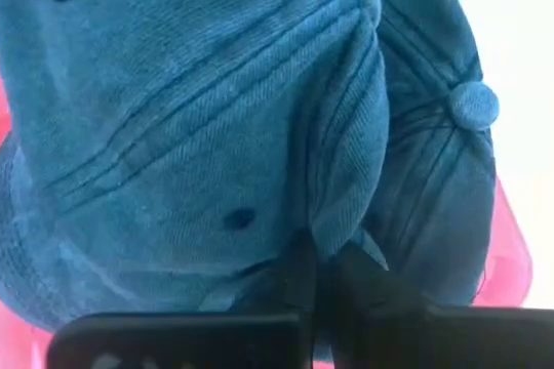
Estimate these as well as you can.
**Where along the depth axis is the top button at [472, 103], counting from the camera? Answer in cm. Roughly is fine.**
It's 11 centimetres away.

